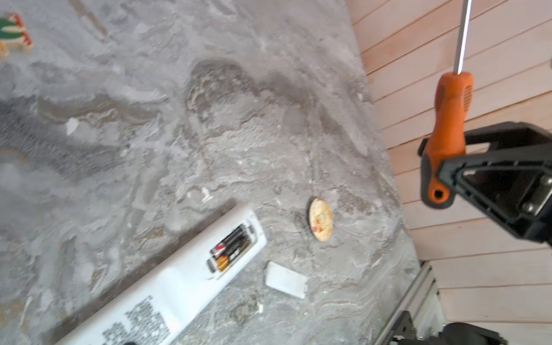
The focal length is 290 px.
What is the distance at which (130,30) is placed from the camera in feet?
0.901

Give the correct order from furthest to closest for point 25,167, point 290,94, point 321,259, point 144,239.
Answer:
point 290,94
point 321,259
point 144,239
point 25,167

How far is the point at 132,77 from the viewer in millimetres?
263

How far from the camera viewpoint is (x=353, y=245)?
1.525 feet

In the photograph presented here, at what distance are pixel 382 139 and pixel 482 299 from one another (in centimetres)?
41.9

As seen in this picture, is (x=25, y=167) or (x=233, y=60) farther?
(x=233, y=60)

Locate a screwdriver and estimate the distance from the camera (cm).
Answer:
(448, 130), 21.3 cm

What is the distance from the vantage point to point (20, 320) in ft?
0.559

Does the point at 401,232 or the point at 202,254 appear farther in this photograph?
the point at 401,232

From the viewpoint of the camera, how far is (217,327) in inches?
10.23

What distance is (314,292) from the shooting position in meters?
0.367

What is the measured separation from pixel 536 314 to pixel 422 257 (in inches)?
9.36

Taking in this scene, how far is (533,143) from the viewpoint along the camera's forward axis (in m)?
0.227

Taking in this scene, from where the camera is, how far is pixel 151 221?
242 mm

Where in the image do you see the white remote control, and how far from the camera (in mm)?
(160,303), 212 mm

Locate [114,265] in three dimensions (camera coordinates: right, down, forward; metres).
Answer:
(-0.118, 0.064, 0.214)

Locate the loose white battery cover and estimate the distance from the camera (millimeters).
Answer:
[285, 279], 328 millimeters

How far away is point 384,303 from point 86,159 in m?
0.485

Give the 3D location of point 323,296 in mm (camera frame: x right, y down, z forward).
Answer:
(62, 153, 378)

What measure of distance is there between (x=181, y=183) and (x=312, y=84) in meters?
0.308
